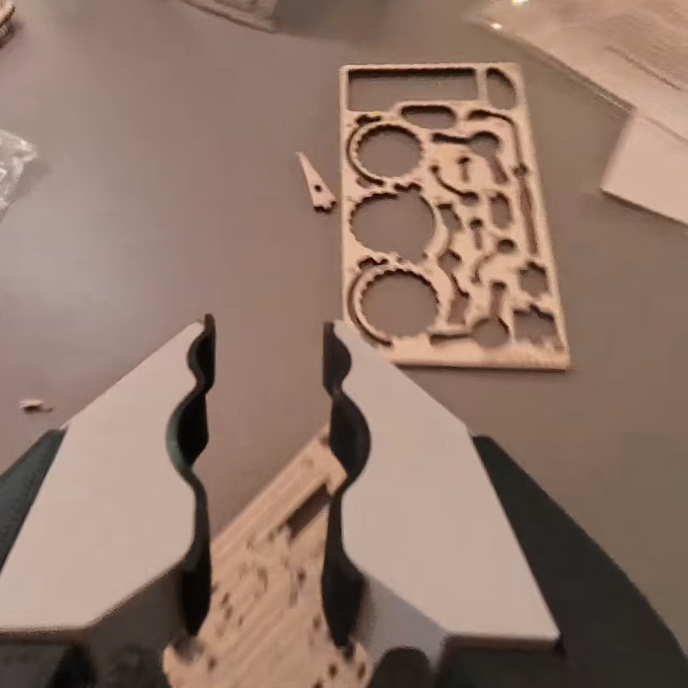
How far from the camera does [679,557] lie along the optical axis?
8.06 inches

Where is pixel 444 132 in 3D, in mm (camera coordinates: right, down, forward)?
(46, -102, 276)

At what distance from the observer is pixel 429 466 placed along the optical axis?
88 millimetres

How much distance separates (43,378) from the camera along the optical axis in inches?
8.37

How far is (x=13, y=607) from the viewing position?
58mm

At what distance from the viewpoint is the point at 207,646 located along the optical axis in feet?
0.581

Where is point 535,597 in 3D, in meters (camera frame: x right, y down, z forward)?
(0.023, 0.032, 0.069)

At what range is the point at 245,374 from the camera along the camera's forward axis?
221 millimetres

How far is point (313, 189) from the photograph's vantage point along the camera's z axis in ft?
0.848

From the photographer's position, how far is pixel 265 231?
25.1 centimetres

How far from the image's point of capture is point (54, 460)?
8.0 cm
